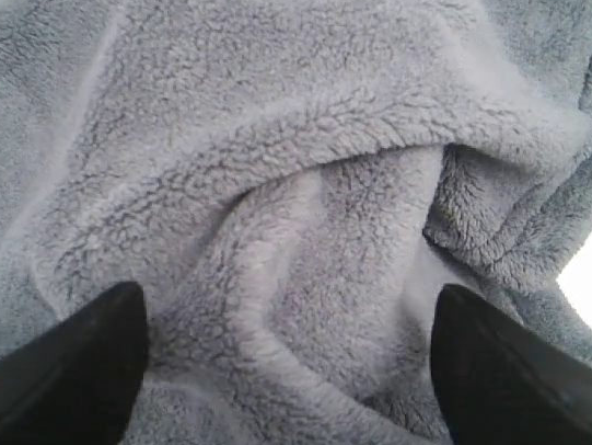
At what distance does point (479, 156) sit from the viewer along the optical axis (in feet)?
0.53

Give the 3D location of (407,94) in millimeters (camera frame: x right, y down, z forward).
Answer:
(24, -28, 118)

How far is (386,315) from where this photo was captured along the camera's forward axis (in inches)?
4.96

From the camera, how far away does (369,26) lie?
128 mm

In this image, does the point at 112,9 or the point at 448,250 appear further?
the point at 448,250

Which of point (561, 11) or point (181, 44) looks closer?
point (181, 44)

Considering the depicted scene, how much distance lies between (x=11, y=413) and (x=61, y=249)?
7.1 centimetres

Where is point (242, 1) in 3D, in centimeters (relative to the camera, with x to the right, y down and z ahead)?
(-1.4, -5.6, 13.5)

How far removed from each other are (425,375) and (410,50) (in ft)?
0.25

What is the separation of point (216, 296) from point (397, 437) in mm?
51

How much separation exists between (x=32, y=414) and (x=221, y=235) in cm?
5.6

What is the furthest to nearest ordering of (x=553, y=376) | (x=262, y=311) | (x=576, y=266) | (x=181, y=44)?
1. (x=576, y=266)
2. (x=181, y=44)
3. (x=262, y=311)
4. (x=553, y=376)

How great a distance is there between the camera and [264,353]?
11.2 centimetres

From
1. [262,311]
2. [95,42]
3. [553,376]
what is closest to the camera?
[553,376]

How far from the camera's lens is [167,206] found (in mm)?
121

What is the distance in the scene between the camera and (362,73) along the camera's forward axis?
0.403 feet

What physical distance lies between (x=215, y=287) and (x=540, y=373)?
0.06 m

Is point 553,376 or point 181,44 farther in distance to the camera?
point 181,44

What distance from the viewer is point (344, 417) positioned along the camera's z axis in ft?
0.39

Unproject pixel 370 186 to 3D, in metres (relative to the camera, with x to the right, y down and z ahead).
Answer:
(0.017, -0.008, 0.126)

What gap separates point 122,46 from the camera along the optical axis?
0.14 metres

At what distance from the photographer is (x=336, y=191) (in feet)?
0.42

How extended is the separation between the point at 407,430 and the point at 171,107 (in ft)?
0.31
